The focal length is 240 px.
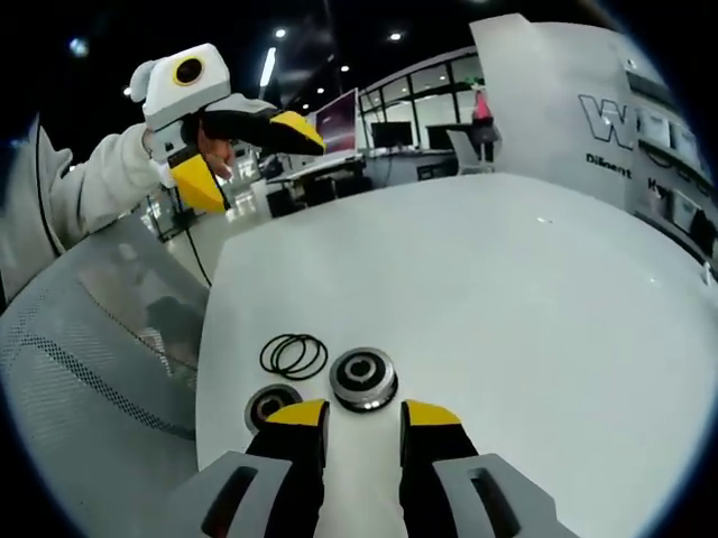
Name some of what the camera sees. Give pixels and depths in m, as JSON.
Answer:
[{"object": "white table", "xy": [505, 281], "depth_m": 0.226}, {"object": "round grey metal wheel", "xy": [362, 378], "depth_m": 0.140}]

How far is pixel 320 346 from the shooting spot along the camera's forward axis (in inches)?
7.56

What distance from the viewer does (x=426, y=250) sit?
30.8 centimetres

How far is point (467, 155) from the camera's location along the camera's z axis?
164.4 cm

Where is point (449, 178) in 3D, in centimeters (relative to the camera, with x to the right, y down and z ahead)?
(31.2, -37.5, 74.8)

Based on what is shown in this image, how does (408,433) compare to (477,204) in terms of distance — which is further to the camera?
(477,204)

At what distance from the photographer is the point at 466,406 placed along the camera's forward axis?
0.127 m

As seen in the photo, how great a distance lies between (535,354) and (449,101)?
3529 millimetres

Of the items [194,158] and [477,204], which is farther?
[477,204]

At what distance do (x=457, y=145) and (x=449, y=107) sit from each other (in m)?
1.586

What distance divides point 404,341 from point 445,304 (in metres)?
0.060

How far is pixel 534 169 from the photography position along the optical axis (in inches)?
59.41

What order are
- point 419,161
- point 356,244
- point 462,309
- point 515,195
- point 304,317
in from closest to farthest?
point 462,309, point 304,317, point 356,244, point 515,195, point 419,161

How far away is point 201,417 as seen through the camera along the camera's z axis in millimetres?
135

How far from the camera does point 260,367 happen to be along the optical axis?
180 mm

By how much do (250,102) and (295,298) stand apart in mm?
206

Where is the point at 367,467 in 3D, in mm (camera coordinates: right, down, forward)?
(3, 105, 105)

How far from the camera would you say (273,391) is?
13.5 centimetres
